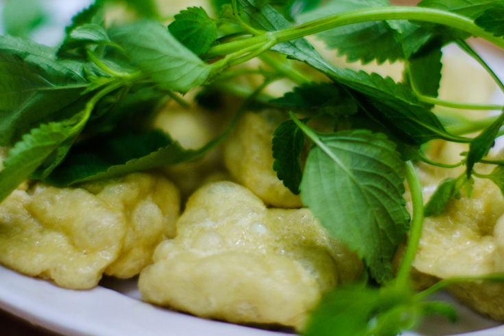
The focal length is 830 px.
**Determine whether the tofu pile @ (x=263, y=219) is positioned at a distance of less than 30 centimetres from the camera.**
Yes.

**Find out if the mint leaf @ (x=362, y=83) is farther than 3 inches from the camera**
Yes.

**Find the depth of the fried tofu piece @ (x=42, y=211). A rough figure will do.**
Around 20 centimetres.

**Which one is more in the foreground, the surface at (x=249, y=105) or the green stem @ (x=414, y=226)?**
The green stem @ (x=414, y=226).

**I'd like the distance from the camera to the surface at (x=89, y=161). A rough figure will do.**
Around 21 centimetres.

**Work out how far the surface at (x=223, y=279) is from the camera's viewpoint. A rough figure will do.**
Around 18 centimetres.

